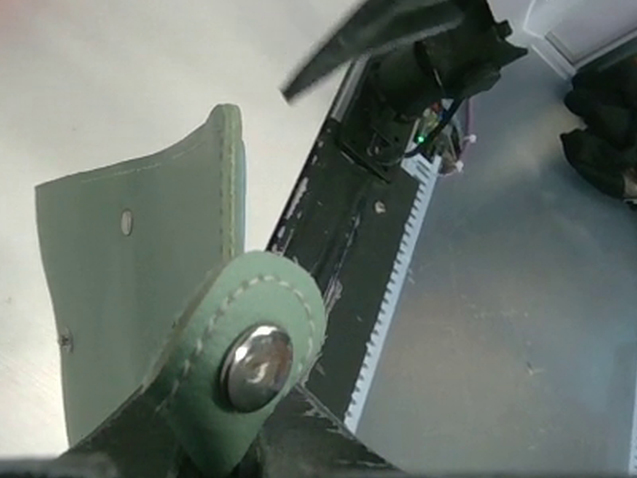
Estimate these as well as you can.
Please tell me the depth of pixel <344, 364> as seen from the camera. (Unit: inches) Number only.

21.8

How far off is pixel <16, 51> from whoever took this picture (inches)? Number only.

18.2

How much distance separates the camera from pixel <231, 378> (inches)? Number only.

3.3

